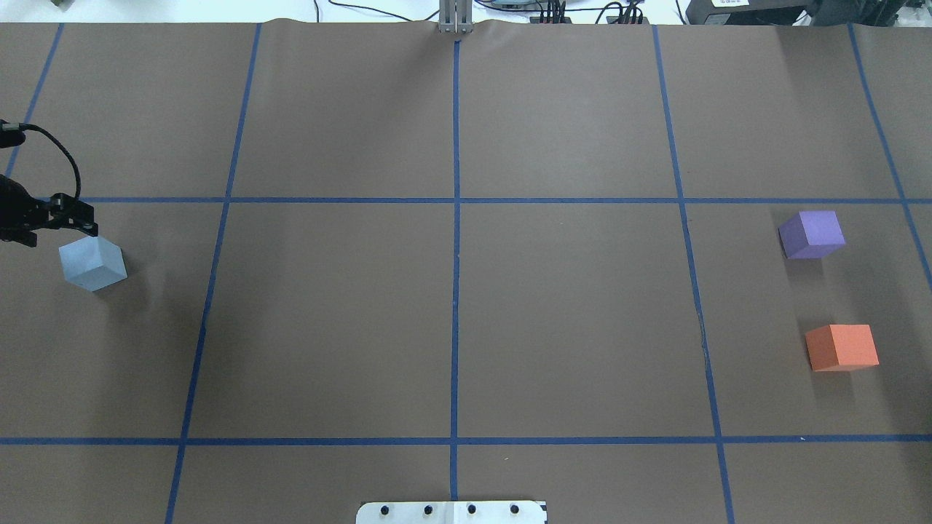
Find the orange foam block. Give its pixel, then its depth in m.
(832, 347), 0.761 m
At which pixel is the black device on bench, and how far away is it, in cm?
(786, 12), 113.3 cm
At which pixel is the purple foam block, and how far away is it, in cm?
(806, 235), 82.5 cm
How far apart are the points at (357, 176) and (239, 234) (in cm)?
22.7
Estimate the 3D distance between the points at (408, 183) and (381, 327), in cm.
26.7
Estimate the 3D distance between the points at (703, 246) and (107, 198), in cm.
104.6
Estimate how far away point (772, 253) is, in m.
0.868
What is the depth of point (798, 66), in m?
1.019
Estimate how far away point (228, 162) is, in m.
0.927
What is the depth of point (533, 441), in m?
0.759
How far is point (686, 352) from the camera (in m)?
0.810
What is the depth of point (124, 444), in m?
0.747
